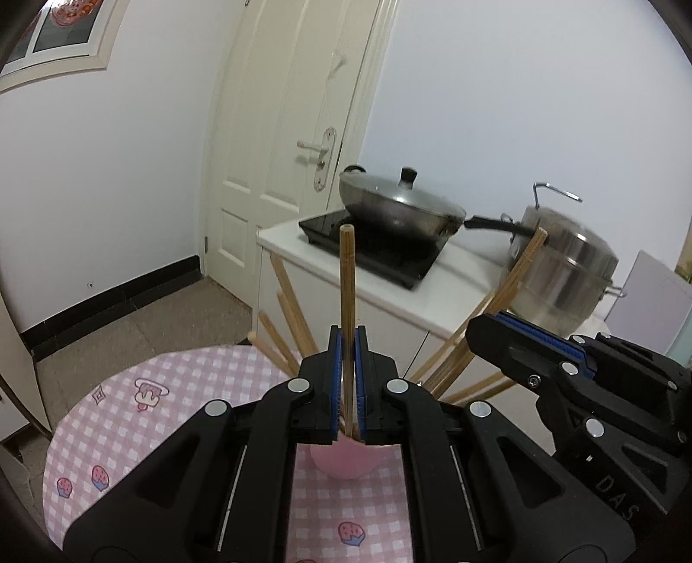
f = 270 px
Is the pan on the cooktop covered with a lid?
Yes, the pan is covered with a lid.
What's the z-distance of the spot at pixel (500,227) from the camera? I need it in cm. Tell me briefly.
Roughly 42.8cm from the viewpoint.
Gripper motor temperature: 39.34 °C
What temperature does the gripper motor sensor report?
The gripper motor sensor reports a temperature of 39.34 °C.
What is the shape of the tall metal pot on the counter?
Cylindrical.
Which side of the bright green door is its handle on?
The door is off-white, not green.
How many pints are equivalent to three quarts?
Three quarts are equivalent to six pints.
